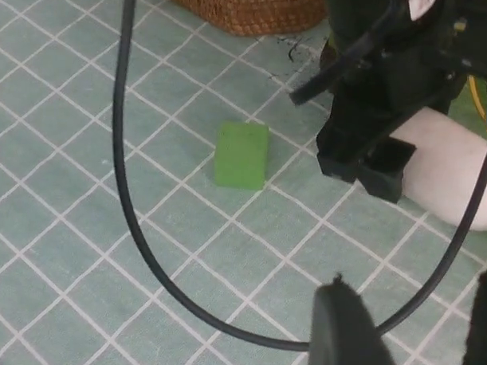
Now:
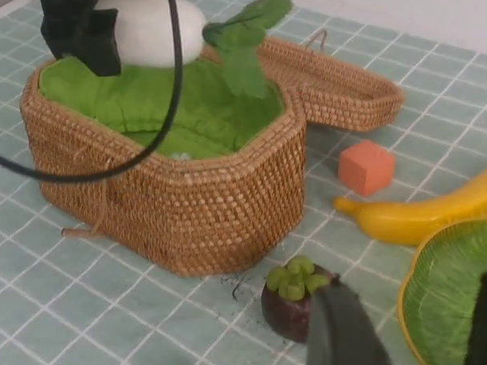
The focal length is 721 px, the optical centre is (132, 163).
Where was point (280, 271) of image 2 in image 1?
hidden
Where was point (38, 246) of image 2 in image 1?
[84, 0]
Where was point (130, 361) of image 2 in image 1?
[178, 117]
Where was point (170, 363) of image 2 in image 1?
[218, 120]
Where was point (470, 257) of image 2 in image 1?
out of view
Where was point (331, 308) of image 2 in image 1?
on the gripper
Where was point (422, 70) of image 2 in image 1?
out of view
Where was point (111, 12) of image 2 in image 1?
out of view
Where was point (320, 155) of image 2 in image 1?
out of view
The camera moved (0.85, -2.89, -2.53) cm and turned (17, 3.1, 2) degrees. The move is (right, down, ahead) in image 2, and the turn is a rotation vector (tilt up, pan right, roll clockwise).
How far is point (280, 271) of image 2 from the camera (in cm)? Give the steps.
Same point in image 1: hidden, so can't triangulate
Estimated depth ≈ 56.1 cm
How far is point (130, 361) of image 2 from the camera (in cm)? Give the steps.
Same point in image 1: (178, 117)
Lens distortion: small
Corrected for the turn = (178, 117) rotated by (-17, -3.1, -2) degrees = (141, 333)
Parallax in y = 333 − 361 = -28 px
Pixels from centre = 333 − 163 = 170 px
Depth = (focal length × move down − pixels from centre × move ahead) ÷ parallax = (721 × (-2.89) − 170 × (-2.53)) ÷ (-28) = (-2083.69 − (-430.1)) ÷ (-28) = -1653.59 ÷ (-28) = 59.1 cm
